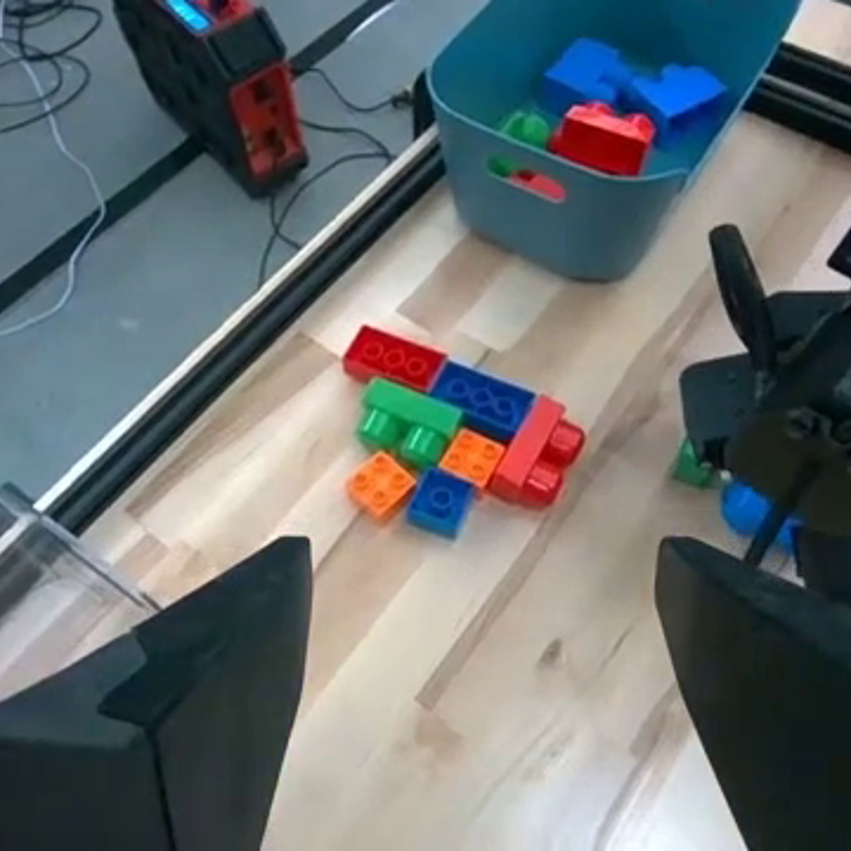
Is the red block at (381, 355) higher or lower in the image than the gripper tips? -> higher
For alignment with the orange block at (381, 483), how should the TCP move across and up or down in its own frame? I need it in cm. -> left by 3.4 cm, then down by 13.4 cm
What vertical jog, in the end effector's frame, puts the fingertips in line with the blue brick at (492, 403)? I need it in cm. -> down by 9.5 cm
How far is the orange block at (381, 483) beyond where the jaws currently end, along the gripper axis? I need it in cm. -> 33.5 cm
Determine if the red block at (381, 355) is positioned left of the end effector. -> yes
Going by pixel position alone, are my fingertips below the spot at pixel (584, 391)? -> yes
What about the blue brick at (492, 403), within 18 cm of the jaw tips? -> no
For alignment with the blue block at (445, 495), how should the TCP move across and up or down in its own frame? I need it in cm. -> right by 0.5 cm, then down by 13.9 cm
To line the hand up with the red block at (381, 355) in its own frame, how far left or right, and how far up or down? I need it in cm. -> left by 3.6 cm, then down by 7.1 cm
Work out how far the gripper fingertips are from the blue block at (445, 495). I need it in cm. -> 35.6 cm
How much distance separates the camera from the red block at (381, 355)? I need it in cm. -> 51.2 cm
